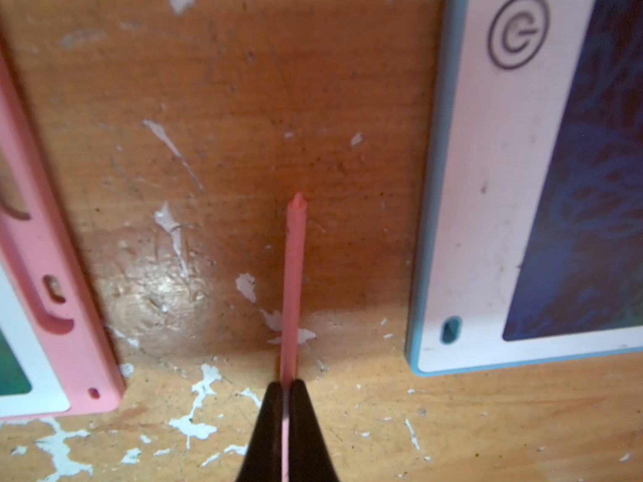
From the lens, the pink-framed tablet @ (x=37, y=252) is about 0.066 m away.
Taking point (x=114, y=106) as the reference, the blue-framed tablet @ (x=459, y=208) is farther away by 0.021 m.
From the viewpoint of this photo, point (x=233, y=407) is 0.101 m away.
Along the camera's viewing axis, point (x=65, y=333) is 0.074 m out.
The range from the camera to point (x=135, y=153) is 0.064 m.
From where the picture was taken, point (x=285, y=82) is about 0.064 m away.
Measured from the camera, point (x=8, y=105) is 0.054 m away.
